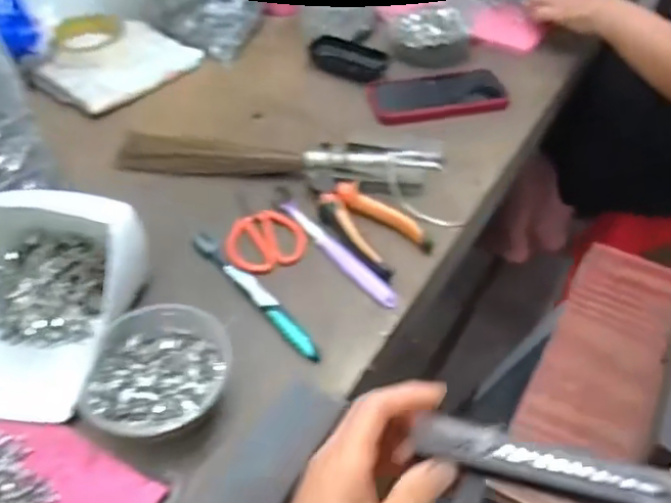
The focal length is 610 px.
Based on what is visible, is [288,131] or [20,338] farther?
[288,131]

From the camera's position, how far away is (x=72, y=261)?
54.0 cm

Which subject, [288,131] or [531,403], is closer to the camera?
[531,403]

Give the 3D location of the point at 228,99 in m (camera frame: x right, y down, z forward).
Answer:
(-0.131, -0.188, 0.766)

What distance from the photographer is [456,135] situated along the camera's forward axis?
0.684 metres

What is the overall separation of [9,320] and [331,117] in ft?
1.323

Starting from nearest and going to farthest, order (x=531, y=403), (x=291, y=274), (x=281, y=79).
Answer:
(x=531, y=403), (x=291, y=274), (x=281, y=79)

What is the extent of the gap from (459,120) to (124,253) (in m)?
0.406

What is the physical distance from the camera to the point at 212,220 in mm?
607

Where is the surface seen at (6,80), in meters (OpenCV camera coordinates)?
(-0.322, -0.168, 0.622)

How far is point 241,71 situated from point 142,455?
529mm

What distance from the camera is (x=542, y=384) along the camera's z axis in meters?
0.524

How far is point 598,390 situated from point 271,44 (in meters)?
0.610

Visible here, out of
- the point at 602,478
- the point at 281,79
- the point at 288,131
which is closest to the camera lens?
the point at 602,478

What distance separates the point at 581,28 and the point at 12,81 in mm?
676

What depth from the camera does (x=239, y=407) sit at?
47.4 centimetres

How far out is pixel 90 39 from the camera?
2.620 ft

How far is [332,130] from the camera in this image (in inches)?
28.22

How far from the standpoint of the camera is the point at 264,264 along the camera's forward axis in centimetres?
57.2

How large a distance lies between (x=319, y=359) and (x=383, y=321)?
0.066 m

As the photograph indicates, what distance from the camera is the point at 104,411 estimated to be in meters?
0.440

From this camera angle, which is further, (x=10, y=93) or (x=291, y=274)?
(x=10, y=93)

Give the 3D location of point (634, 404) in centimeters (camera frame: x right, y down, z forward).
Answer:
(24.4, 12.5, 48.7)
